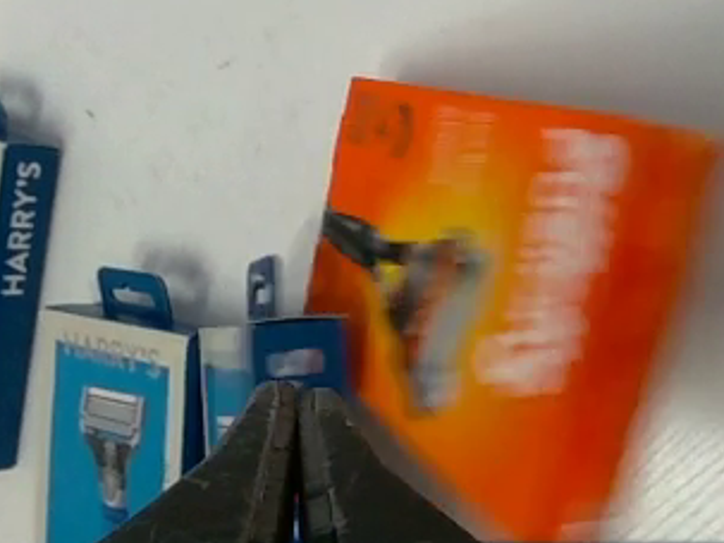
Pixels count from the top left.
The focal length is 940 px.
Q1. depth of pixel column 591, row 477
A1. Approx. 11.7 inches

Q2. ok so pixel column 366, row 515 and the flat glossy orange box @ column 519, row 309, which one is further away from the camera in this shot
A2. The flat glossy orange box @ column 519, row 309

Q3. Depth estimate for pixel column 364, row 257, please.
A3. Approx. 13.3 inches

Q4. Identify whichever of pixel column 378, row 202 and pixel column 261, row 316 lies farther from the camera.
A4. Pixel column 261, row 316

